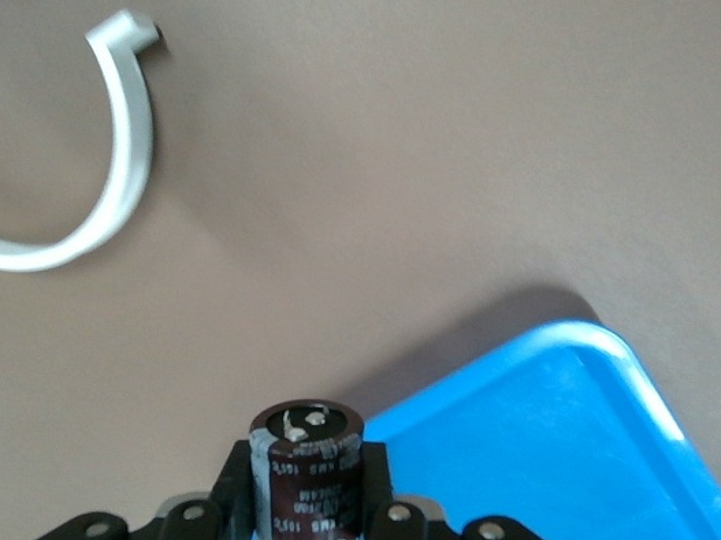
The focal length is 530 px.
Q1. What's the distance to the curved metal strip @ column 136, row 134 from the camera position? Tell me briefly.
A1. Approximately 26.9 cm.

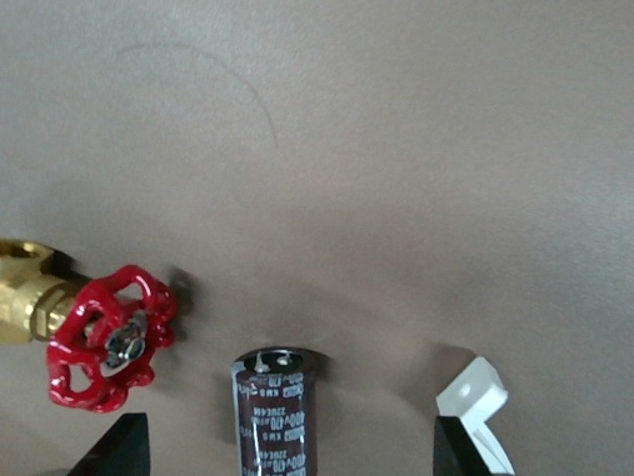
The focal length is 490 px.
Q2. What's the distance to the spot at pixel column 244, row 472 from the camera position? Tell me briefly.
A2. Approximately 16.9 cm.

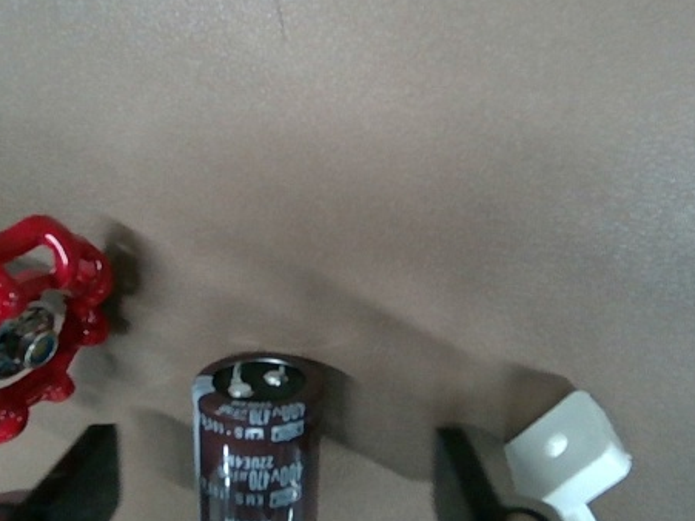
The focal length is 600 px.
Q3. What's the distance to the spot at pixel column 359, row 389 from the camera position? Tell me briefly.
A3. Approximately 15.3 cm.

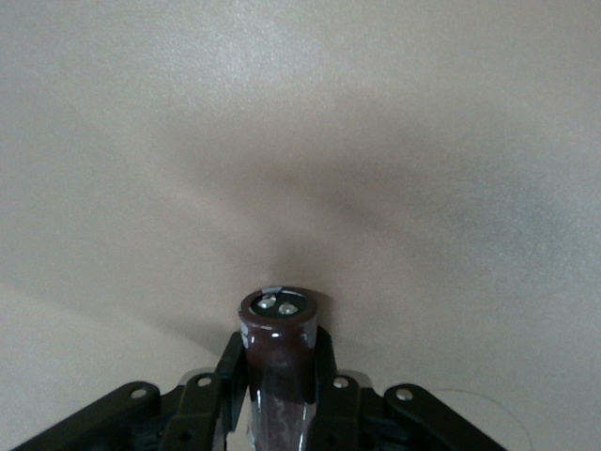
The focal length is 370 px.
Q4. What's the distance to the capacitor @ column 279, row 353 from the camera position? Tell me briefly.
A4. Approximately 12.8 cm.

